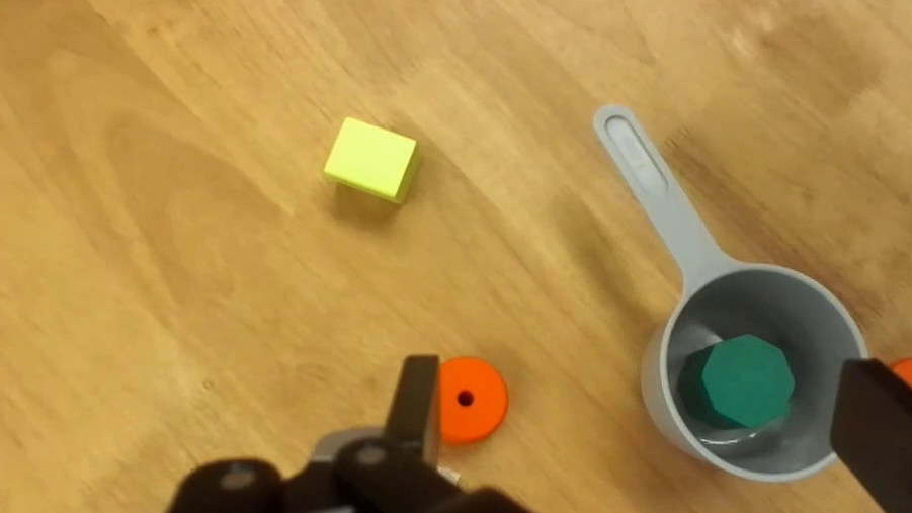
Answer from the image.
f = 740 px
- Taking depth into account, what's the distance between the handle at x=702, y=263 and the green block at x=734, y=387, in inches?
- 2.1 in
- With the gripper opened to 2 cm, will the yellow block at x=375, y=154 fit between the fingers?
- No
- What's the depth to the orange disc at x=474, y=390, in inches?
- 12.7 in
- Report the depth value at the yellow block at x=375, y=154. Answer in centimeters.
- 33.2 cm
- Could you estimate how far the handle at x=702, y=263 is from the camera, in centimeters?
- 29.7 cm
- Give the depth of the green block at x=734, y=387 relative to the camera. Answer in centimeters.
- 30.7 cm
